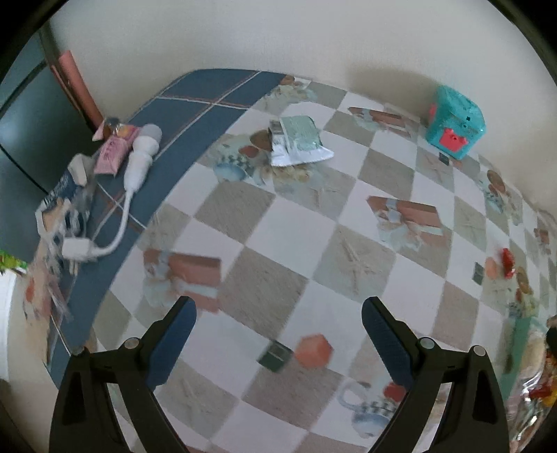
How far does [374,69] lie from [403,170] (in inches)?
7.82

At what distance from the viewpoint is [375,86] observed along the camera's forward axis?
27.1cm

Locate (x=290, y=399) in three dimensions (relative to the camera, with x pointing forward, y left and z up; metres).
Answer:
(0.140, -0.011, -0.131)

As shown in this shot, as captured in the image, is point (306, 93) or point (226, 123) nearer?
point (226, 123)

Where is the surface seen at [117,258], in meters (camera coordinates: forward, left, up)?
(0.196, 0.185, -0.022)

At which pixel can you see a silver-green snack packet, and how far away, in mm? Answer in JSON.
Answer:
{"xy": [298, 145], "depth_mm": 208}

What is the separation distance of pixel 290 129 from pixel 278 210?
9.6cm

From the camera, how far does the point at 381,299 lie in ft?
0.552

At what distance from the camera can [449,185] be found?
0.211m

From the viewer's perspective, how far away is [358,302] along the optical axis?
6.65 inches

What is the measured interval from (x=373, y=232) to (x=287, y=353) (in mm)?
136

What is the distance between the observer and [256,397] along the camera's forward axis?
14.2 centimetres

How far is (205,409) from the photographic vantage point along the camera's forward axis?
13.6 centimetres

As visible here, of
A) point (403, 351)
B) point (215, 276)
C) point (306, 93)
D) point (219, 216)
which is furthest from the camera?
point (306, 93)

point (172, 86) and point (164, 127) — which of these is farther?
point (172, 86)

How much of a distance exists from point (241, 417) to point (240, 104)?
398 mm

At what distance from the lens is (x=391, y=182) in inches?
8.45

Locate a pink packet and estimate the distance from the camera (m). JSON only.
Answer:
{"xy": [113, 152], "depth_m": 0.233}

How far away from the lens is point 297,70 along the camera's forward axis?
31.4cm
